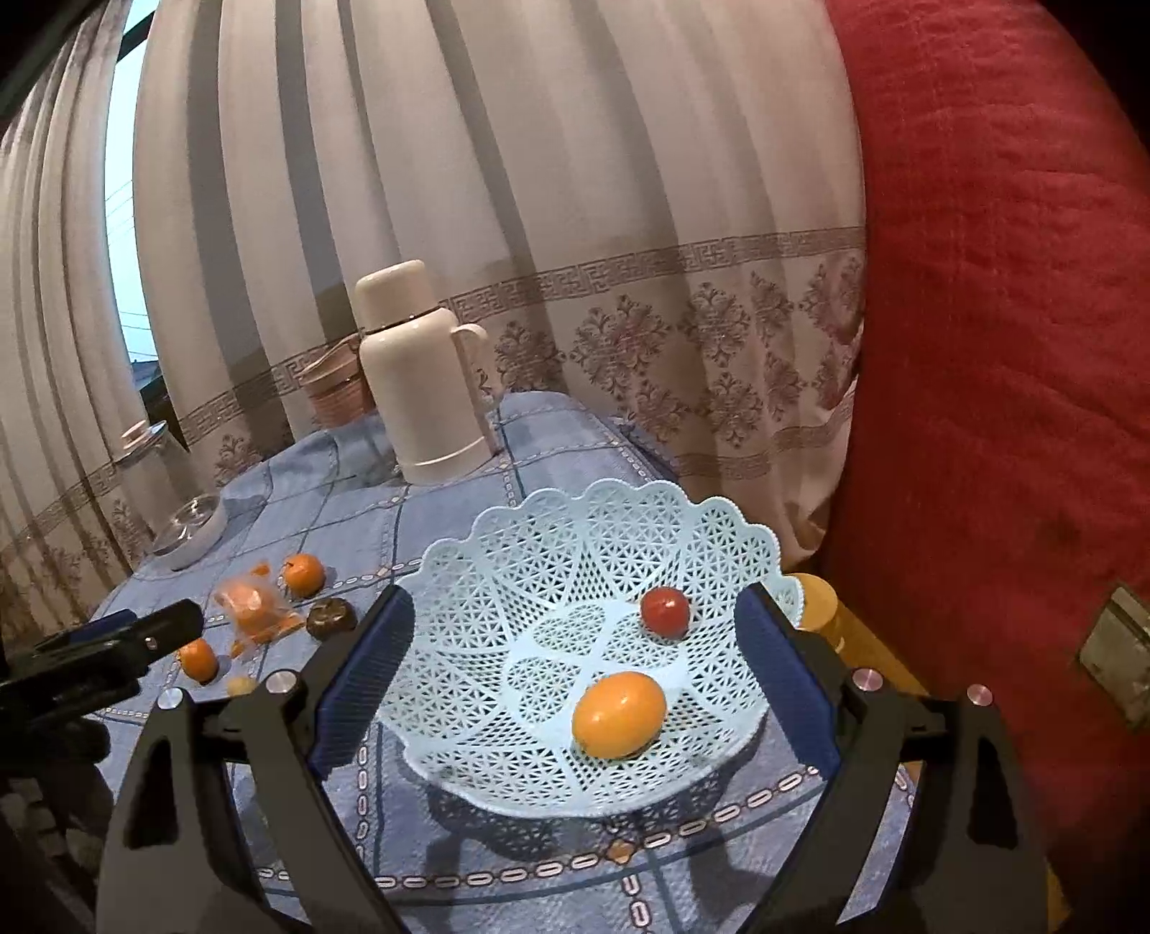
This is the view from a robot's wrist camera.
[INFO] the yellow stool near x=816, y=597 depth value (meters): 0.904
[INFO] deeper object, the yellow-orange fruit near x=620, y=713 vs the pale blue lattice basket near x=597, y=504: pale blue lattice basket
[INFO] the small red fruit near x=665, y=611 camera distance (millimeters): 229
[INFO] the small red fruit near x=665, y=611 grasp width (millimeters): 28
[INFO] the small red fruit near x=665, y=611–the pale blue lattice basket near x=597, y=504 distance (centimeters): 9.4
